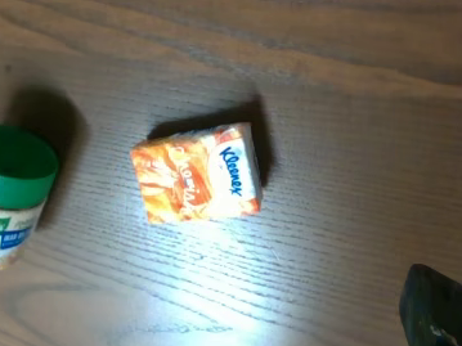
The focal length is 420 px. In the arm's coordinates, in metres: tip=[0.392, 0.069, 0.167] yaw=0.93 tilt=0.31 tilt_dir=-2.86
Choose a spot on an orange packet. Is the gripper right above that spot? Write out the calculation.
Orange packet: pixel (196, 166)
Going straight down, the gripper lands at: (254, 147)
Error right in the picture ≈ -0.033 m
Error up in the picture ≈ -0.012 m
Picture right, in the arm's axes = (cos(yaw), sin(yaw)) = (cos(0.93), sin(0.93)) = (0.598, 0.802)
Picture up, in the arm's axes = (-sin(yaw), cos(yaw)) = (-0.802, 0.598)
Move = error right × picture right + error up × picture up = -0.033 × (0.598, 0.802) + (-0.012) × (-0.802, 0.598) = (-0.010, -0.034) m
Target = tip + move = (0.392, 0.069) + (-0.010, -0.034) = (0.382, 0.035) m
Distance to move = √((-0.010)² + (-0.034)²) = 0.035 m
Lined up (within 0.02 m)? 0.035 ≥ 0.02, so no
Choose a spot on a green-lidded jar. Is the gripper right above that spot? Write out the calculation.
Green-lidded jar: pixel (1, 169)
Going straight down, the gripper lands at: (254, 147)
Error right in the picture ≈ -0.151 m
Error up in the picture ≈ -0.017 m
Picture right, in the arm's axes = (cos(yaw), sin(yaw)) = (cos(0.93), sin(0.93)) = (0.598, 0.802)
Picture up, in the arm's axes = (-sin(yaw), cos(yaw)) = (-0.802, 0.598)
Move = error right × picture right + error up × picture up = -0.151 × (0.598, 0.802) + (-0.017) × (-0.802, 0.598) = (-0.077, -0.131) m
Target = tip + move = (0.392, 0.069) + (-0.077, -0.131) = (0.315, -0.062) m
Distance to move = √((-0.077)² + (-0.131)²) = 0.152 m
Lined up (within 0.02 m)? 0.152 ≥ 0.02, so no
